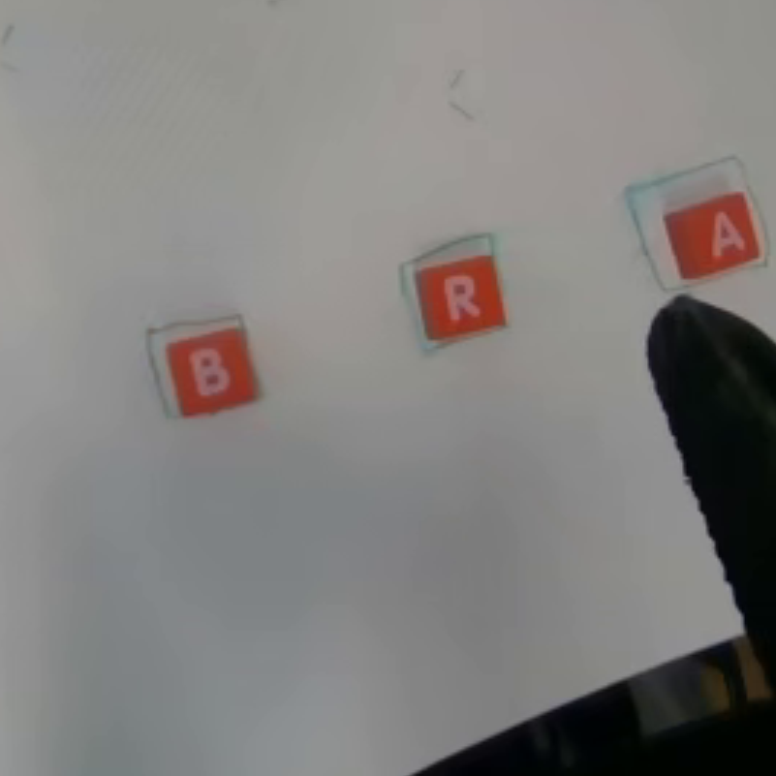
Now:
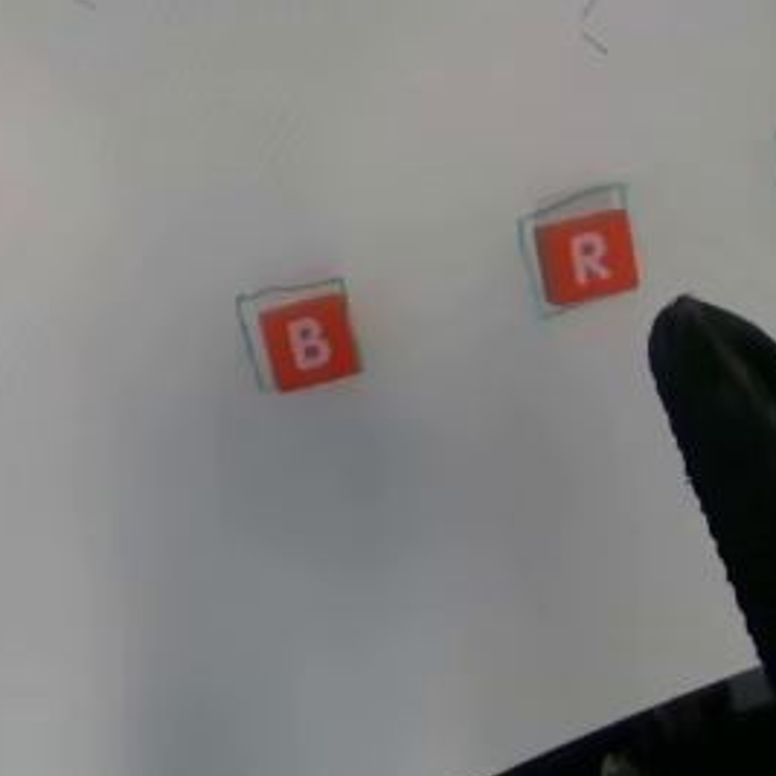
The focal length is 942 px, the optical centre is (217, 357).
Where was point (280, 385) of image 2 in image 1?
[184, 409]
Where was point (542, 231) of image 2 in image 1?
[421, 274]
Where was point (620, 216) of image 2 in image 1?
[487, 261]
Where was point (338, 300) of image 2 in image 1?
[238, 334]
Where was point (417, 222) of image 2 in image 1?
[308, 264]
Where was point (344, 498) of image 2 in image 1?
[245, 516]
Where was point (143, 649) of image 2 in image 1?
[57, 660]
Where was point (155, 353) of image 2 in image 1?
[70, 380]
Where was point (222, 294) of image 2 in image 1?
[132, 327]
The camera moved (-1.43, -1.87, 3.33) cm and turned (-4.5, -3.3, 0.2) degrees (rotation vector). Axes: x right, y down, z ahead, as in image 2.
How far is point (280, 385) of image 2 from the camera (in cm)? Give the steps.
In image 1: (184, 409)
Lens distortion: small
With the camera's turn undone = (184, 409) rotated by (4.5, 3.3, -0.2) degrees = (238, 335)
Shift in y = 335 − 385 = -50 px
Pixels from centre = 335 − 357 = -22 px
Depth = (focal length × move down − pixels from centre × move ahead) / shift = (942 × (-1.87) − (-22) × 3.33) / (-50) = (-1761.54 − (-73.26)) / (-50) = -1688.28 / (-50) = 33.8 cm
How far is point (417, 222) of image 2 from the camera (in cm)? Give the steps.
In image 1: (308, 264)
Lens distortion: small
With the camera's turn undone = (308, 264) rotated by (4.5, 3.3, -0.2) degrees = (364, 187)
Shift in x = 364 − 417 = -53 px
Pixels from centre = 364 − 217 = 147 px
Depth = (focal length × move right − pixels from centre × move ahead) / shift = (942 × (-1.43) − 147 × 3.33) / (-53) = (-1347.06 − 489.51) / (-53) = -1836.57 / (-53) = 34.7 cm
